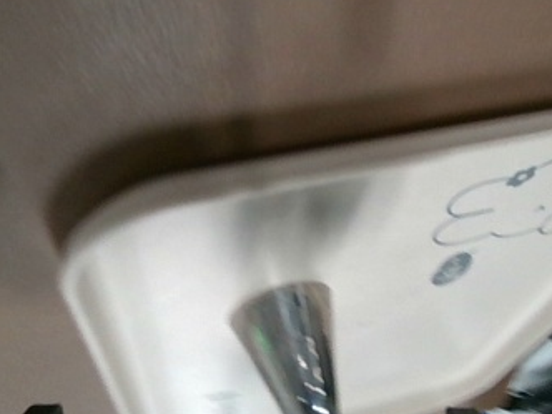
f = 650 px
In this image, the depth of the surface at (386, 175) is roughly 7.3 inches.
In this image, the depth of the surface at (67, 311) is roughly 8.3 inches.
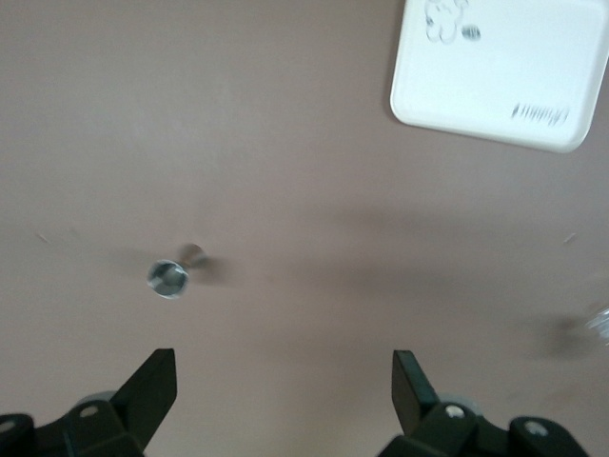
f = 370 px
In this image, the depth of the surface at (562, 383) is roughly 25.2 inches.
In this image, the depth of the surface at (433, 369) is roughly 24.5 inches.
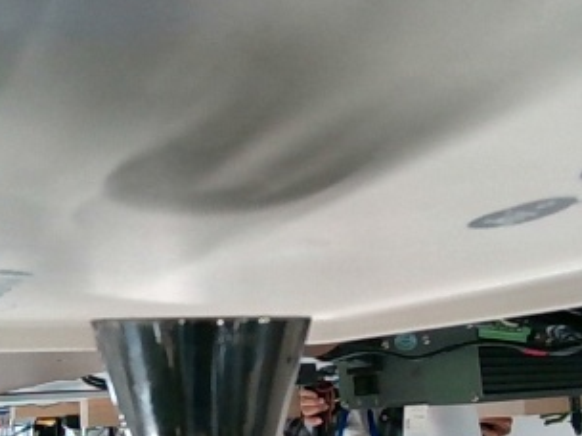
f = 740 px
In this image, the depth of the surface at (25, 173) is roughly 4.7 inches.
In this image, the depth of the surface at (27, 6) is roughly 2.9 inches.
